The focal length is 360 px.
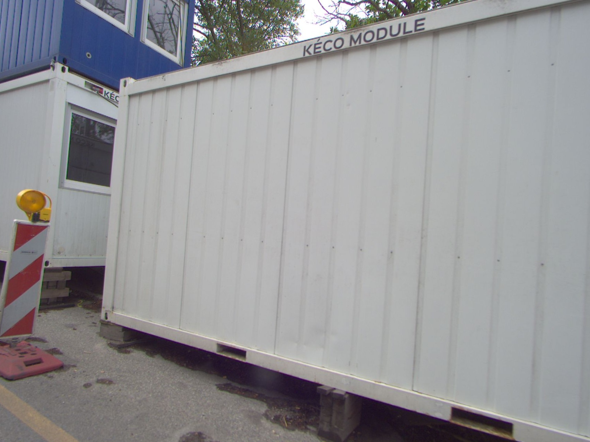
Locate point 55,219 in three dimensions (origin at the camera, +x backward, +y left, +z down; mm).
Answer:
(-5118, 3394, -19)

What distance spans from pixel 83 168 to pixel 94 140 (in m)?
1.35

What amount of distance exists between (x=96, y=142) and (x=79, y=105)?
125 inches

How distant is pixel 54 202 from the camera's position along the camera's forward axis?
518 cm

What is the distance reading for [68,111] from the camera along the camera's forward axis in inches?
211

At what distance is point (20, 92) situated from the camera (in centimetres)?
565

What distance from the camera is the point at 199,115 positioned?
374 centimetres

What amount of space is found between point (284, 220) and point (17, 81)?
5.28m

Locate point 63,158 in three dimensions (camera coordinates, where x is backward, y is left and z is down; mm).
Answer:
(-5288, 3379, -866)

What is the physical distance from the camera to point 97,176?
305 inches

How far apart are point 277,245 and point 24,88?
516cm

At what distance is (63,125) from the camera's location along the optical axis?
5.30 meters

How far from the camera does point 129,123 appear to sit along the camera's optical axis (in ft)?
14.1

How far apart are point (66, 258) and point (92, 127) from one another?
389 cm

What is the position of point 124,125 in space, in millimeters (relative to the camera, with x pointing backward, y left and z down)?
(-4320, 2029, -1080)

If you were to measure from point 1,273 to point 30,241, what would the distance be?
500 cm

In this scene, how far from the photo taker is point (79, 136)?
8727 millimetres

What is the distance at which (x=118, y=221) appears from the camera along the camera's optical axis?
14.0ft
